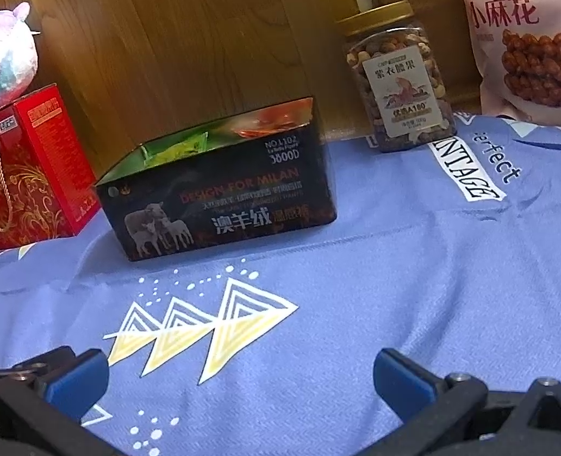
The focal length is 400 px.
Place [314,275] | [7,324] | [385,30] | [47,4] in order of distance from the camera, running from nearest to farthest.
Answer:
[314,275] → [7,324] → [385,30] → [47,4]

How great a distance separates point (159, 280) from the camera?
313 millimetres

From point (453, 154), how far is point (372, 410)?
0.270 m

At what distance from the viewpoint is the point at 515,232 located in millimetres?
236

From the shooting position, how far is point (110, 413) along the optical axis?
8.11 inches

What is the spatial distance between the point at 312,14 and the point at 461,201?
0.298 meters

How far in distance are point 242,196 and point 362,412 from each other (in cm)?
19.4

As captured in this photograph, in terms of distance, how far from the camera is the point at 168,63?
0.474 meters

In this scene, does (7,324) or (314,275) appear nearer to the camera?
(314,275)

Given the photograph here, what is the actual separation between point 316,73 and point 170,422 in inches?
16.72

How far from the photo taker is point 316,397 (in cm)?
18.7

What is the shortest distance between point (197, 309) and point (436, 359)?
6.41 inches

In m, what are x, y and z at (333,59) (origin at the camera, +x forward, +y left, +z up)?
(0.469, -0.068, 0.209)

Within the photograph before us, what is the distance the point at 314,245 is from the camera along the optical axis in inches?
11.44

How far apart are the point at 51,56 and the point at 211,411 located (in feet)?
1.697

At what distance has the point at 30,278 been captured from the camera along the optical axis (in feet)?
1.262

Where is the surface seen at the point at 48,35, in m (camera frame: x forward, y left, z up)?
(0.447, 0.311, 0.275)

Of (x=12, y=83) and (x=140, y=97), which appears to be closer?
(x=12, y=83)

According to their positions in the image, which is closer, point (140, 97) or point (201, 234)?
point (201, 234)

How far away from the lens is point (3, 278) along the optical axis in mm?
411

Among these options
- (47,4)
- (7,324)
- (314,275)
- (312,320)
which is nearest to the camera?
(312,320)

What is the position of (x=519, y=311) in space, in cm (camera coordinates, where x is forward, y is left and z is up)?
(18.7, -13.0, -4.2)

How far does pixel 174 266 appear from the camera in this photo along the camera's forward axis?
32.7 cm
